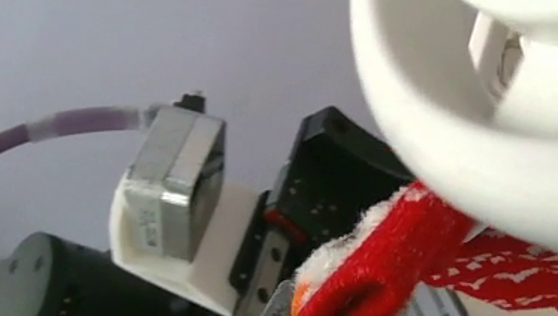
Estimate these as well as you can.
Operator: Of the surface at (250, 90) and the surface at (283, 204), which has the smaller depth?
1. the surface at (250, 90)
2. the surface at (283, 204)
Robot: 2. the surface at (283, 204)
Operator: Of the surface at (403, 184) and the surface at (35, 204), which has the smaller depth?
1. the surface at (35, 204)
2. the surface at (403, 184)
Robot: 2. the surface at (403, 184)
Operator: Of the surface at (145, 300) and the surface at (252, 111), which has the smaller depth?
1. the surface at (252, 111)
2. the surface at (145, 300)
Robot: 2. the surface at (145, 300)
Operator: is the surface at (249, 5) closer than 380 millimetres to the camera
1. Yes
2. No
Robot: 2. No
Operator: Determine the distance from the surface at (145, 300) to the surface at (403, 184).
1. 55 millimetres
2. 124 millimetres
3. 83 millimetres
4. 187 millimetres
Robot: 2. 124 millimetres
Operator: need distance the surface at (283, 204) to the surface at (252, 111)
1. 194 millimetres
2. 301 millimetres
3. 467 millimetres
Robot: 3. 467 millimetres
